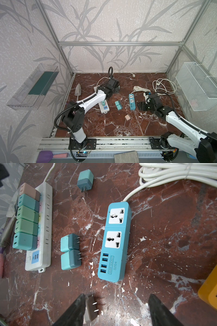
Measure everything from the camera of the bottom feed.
What lateral and vertical jog brings the TCP onto the line toward the blue power strip located at (115, 242)?

Left by 0.002 m, up by 0.008 m.

Which way should you move, and how far in each direction, so you point directly at the white power strip located at (45, 226)?

Left by 0.238 m, up by 0.004 m.

Compute the depth of the white power strip located at (45, 226) in camera coordinates.

Around 0.305 m.

